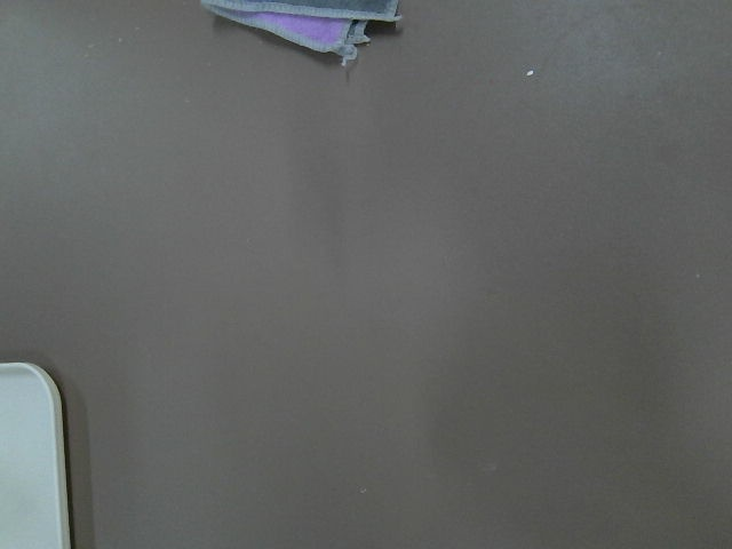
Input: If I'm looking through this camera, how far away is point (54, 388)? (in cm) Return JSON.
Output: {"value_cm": 39.4}
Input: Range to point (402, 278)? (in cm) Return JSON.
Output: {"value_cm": 30.8}
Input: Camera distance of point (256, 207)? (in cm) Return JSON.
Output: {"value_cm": 34.2}
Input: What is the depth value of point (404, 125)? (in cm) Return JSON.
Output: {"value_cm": 30.8}
